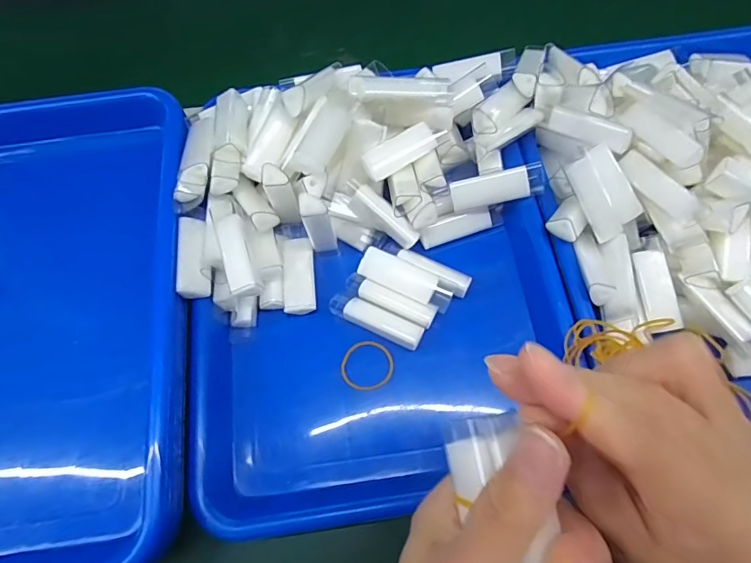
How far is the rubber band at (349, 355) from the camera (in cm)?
31.9
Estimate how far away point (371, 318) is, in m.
0.32
